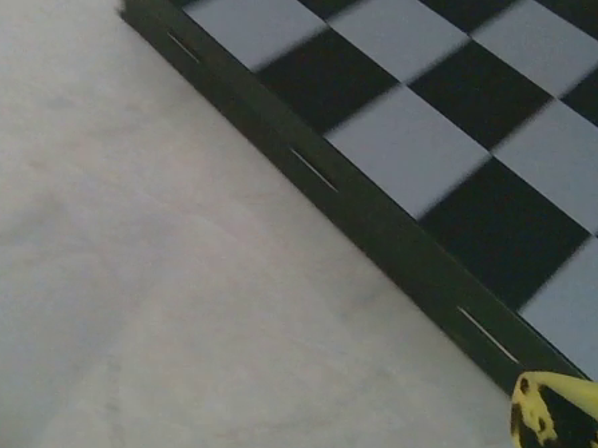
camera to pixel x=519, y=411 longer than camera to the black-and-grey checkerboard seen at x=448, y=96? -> No
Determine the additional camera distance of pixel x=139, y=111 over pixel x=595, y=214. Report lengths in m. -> That's about 0.047 m.
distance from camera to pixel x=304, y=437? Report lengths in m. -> Roughly 0.173 m from the viewpoint.
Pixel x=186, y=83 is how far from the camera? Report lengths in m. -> Approximately 0.236 m.
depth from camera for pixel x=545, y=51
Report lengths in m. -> It's 0.213 m away.
